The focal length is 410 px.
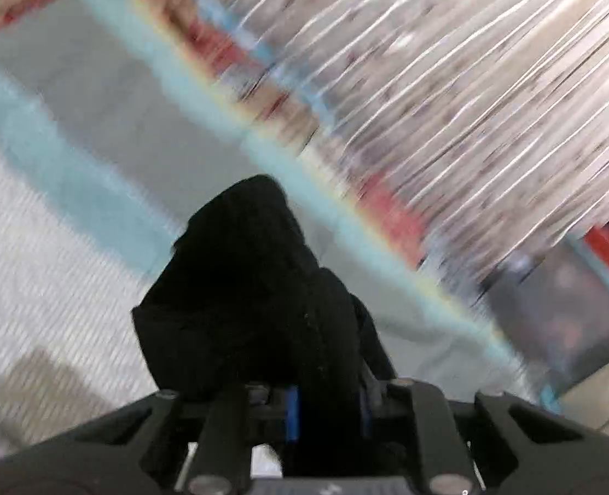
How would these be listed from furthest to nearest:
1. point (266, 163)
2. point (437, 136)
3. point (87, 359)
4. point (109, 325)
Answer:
point (437, 136) > point (266, 163) > point (109, 325) > point (87, 359)

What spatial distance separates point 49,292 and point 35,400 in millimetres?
124

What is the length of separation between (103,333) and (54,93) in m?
0.35

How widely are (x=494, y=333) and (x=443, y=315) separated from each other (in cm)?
24.4

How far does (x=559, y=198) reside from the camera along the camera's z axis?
1306 mm

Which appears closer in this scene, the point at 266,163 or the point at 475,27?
the point at 266,163

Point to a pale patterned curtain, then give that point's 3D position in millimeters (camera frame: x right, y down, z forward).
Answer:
[484, 30], at (546, -688, 1062)

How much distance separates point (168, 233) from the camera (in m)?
0.52

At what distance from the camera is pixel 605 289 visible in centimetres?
104.0

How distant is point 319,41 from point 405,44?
261 mm

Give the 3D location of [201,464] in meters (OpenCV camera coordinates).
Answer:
(-0.019, 0.038, 0.064)

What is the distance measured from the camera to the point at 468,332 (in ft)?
2.82

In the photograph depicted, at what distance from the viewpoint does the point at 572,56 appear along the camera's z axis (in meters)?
1.06

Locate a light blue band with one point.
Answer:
(112, 200)

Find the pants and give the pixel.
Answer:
(260, 298)

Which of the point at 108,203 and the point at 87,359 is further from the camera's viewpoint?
the point at 108,203

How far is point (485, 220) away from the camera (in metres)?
1.42

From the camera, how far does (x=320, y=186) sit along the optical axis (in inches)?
31.14

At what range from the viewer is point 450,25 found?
106.7cm

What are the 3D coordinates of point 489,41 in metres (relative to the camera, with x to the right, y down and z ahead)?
(0.569, -0.659, 1.078)
